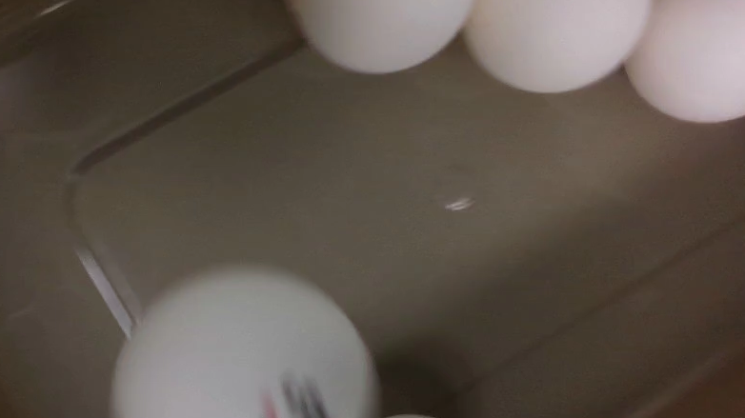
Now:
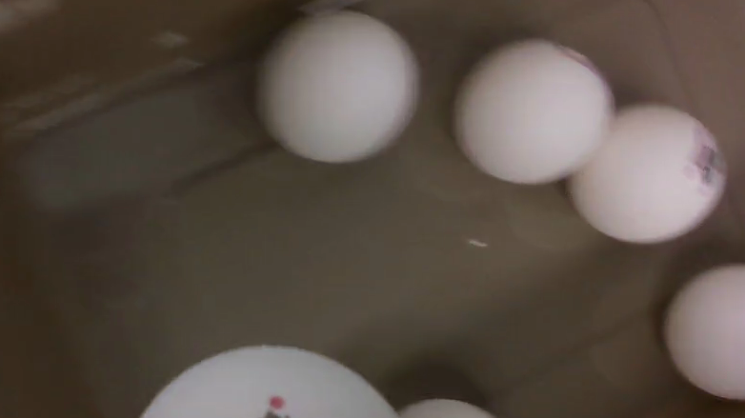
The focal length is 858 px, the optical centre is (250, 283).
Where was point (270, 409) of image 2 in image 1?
moved
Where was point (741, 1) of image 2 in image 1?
out of view
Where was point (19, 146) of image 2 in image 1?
out of view
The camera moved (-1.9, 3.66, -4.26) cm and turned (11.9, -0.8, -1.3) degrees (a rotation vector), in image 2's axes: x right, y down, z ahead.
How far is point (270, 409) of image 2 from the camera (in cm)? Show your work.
In image 1: it moved, so can't triangulate
Depth by eye ~ 10.0 cm
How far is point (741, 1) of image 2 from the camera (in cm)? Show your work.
In image 1: out of view, so can't triangulate
Depth by eye ~ 28.4 cm
